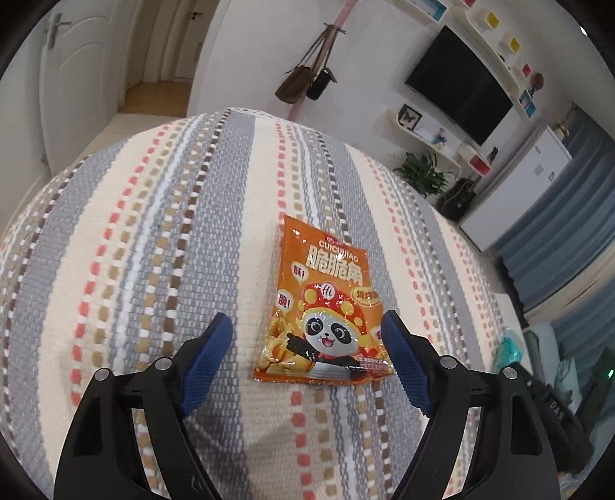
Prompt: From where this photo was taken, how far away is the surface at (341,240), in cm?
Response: approximately 19.1 cm

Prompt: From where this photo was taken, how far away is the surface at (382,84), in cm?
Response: approximately 128.2 cm

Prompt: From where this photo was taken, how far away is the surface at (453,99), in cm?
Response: approximately 127.5 cm

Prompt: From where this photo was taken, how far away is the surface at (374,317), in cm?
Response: approximately 15.2 cm

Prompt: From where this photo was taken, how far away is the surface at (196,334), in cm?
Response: approximately 11.0 cm

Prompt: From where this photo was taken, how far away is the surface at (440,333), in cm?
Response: approximately 18.3 cm

